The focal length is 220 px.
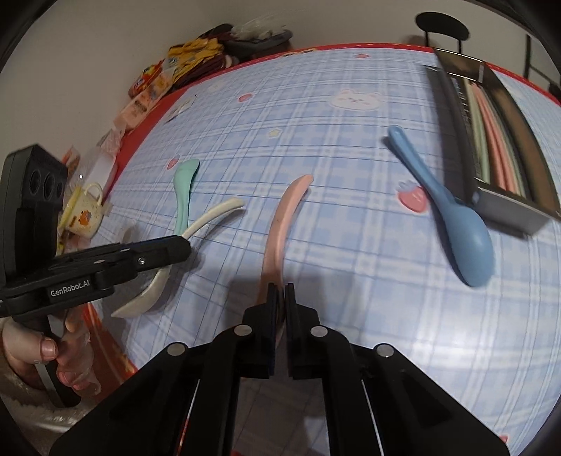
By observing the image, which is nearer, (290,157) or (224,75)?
(290,157)

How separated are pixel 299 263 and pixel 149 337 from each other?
0.173 m

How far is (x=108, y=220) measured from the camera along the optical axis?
329 mm

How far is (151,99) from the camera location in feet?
1.903

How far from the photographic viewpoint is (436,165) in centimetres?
14.3

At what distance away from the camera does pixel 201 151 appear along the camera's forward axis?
277 millimetres

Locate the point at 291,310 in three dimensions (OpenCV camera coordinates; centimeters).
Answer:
(0.6, 3.6, 9.7)

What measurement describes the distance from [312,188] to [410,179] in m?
0.084

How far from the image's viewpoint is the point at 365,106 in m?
0.202

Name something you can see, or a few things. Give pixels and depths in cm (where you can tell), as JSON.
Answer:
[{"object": "blue spoon", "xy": [452, 213], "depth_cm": 10.9}, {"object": "pink spoon", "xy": [280, 224], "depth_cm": 14.3}, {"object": "tray", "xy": [504, 207]}]

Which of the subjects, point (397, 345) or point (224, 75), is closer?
point (397, 345)

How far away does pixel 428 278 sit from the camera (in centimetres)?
11.5

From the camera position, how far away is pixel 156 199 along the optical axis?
27.1cm

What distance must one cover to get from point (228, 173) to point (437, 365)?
25.7 cm

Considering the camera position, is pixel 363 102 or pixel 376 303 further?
pixel 363 102

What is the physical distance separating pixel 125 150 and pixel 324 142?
1.980 feet

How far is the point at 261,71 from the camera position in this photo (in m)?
0.354

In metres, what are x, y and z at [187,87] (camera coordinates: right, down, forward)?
(-0.291, -0.460, 0.523)
